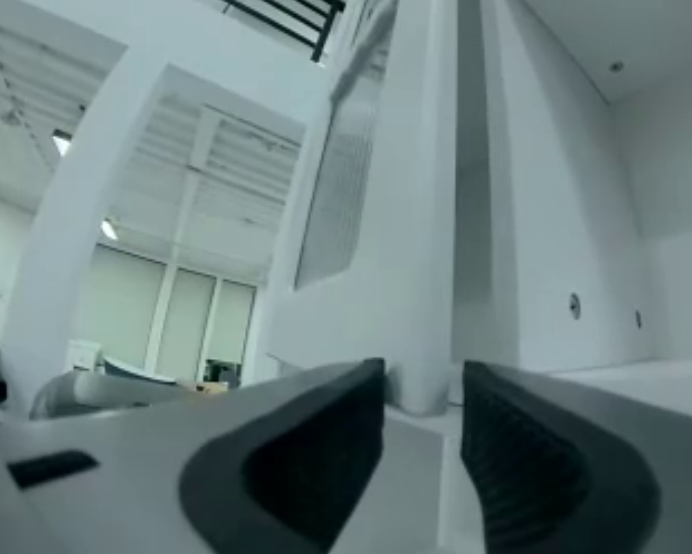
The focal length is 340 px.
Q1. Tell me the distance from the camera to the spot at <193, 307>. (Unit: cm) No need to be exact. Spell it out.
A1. six hundred forty-four centimetres

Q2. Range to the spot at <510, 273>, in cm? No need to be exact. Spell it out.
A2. fifteen centimetres

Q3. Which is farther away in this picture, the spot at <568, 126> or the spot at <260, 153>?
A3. the spot at <260, 153>

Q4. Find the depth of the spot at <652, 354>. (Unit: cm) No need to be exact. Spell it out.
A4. twenty-four centimetres

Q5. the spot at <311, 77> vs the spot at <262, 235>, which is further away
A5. the spot at <262, 235>

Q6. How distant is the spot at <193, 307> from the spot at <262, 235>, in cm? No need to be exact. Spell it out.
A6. two hundred eighty-nine centimetres

